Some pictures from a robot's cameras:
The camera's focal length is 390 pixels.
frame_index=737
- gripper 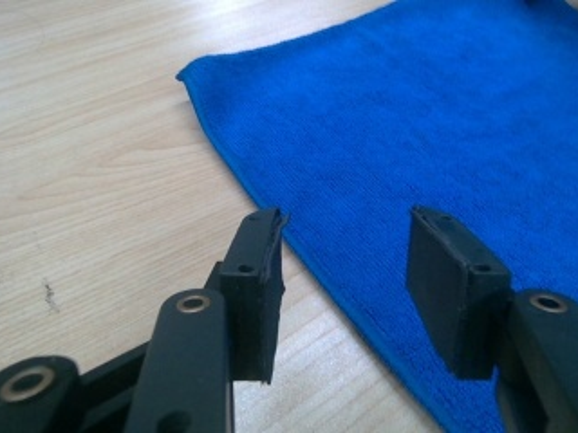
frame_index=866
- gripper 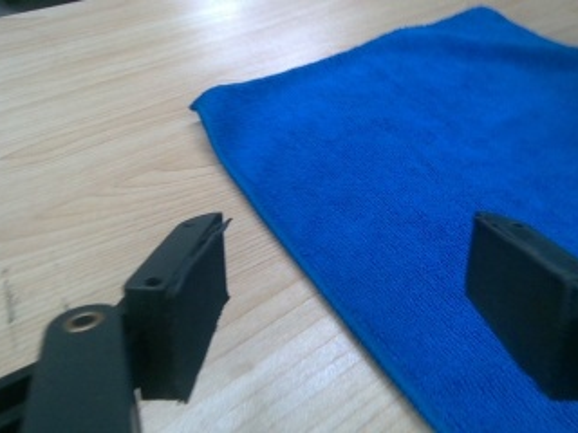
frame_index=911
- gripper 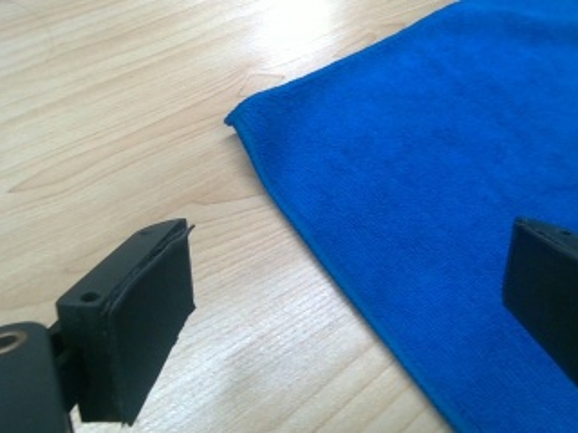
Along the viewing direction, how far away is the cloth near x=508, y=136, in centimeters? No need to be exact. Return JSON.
{"result_cm": 22}
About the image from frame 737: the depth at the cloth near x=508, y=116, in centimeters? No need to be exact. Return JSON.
{"result_cm": 23}
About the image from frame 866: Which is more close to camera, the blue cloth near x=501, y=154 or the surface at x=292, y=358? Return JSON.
{"result": "surface at x=292, y=358"}
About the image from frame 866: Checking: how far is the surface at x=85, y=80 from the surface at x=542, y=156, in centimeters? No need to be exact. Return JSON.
{"result_cm": 31}
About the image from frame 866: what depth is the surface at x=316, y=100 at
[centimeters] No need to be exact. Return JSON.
{"result_cm": 26}
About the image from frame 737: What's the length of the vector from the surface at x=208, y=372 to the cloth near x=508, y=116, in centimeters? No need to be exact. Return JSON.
{"result_cm": 24}
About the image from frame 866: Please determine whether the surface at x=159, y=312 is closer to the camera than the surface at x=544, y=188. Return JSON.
{"result": true}
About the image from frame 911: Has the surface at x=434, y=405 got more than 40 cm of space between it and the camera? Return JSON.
{"result": false}
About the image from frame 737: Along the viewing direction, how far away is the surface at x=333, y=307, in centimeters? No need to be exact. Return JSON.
{"result_cm": 16}
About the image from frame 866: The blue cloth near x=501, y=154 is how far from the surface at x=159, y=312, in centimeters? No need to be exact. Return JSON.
{"result_cm": 23}
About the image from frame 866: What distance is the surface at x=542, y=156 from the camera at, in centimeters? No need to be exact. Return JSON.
{"result_cm": 23}
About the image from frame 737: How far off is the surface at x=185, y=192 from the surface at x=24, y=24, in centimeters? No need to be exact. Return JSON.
{"result_cm": 22}
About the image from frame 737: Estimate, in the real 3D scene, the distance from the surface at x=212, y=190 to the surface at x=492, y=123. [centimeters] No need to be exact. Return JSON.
{"result_cm": 16}
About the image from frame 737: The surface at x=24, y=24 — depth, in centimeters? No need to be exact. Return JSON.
{"result_cm": 30}
